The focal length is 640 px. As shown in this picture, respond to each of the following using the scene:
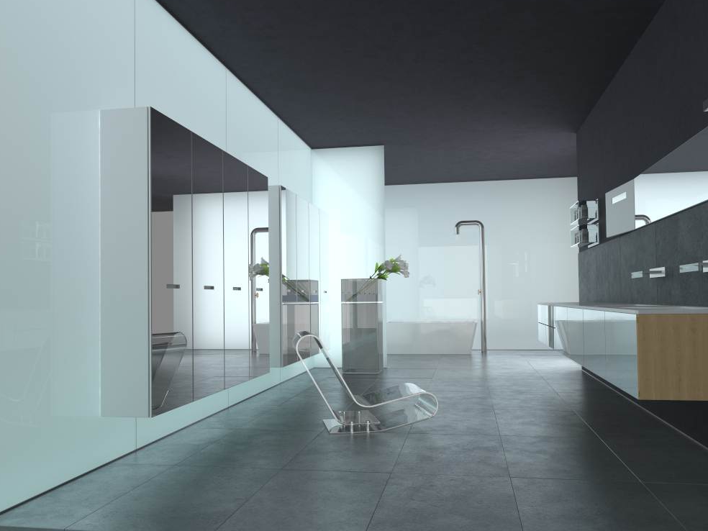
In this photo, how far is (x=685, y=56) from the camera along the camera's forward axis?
5.23 meters

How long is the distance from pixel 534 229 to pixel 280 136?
23.2ft

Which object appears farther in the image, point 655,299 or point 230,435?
point 655,299

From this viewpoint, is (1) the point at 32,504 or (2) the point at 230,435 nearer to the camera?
(1) the point at 32,504

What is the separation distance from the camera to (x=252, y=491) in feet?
12.8

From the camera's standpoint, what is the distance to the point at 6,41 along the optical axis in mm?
3722

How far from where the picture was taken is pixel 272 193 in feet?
25.6

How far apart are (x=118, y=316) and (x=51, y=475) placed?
1.13 metres

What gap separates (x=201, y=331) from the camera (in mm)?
5352

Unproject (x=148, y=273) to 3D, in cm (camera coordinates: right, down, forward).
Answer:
(-146, 6, 453)

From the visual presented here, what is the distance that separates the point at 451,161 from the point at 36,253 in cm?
942

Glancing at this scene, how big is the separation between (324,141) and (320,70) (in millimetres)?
3287

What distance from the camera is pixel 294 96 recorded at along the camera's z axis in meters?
8.23

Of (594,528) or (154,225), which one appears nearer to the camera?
(594,528)

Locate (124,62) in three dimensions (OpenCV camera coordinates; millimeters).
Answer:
(-1791, -1588, 5017)

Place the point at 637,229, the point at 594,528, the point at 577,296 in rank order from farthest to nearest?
1. the point at 577,296
2. the point at 637,229
3. the point at 594,528

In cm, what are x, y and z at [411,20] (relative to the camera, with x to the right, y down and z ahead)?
(54, -230, 606)

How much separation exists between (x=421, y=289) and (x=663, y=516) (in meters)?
11.1

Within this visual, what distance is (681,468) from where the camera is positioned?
431 cm

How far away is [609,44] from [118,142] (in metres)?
5.03

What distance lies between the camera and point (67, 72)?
14.0 feet

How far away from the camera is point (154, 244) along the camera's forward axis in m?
4.58

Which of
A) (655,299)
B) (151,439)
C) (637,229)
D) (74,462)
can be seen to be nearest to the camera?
(74,462)
